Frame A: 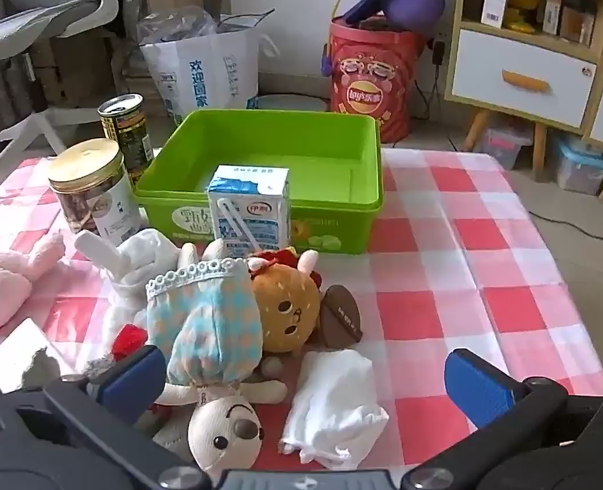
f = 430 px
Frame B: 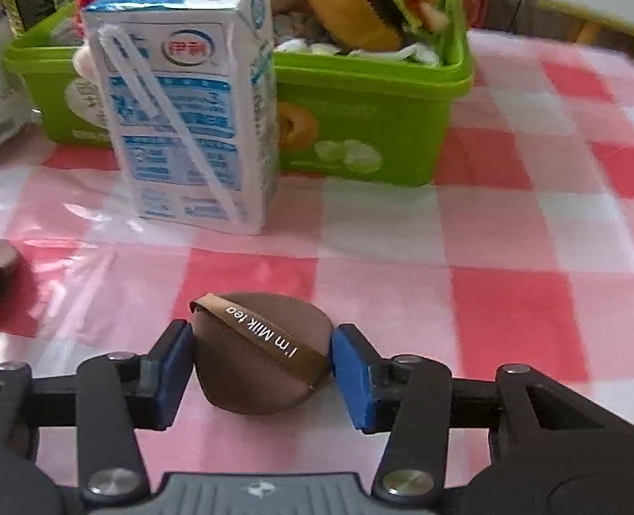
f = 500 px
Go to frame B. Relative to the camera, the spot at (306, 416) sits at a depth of 6.5in.
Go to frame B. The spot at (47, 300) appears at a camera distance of 7.6in.
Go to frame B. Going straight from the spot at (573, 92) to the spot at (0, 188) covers 15.5in.
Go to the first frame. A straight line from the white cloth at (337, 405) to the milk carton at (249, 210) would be 6.8in long.
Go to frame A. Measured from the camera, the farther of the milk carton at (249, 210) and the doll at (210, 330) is the milk carton.
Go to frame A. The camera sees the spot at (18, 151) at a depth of 46.4in.
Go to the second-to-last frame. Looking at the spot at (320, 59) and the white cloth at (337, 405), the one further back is the spot at (320, 59).
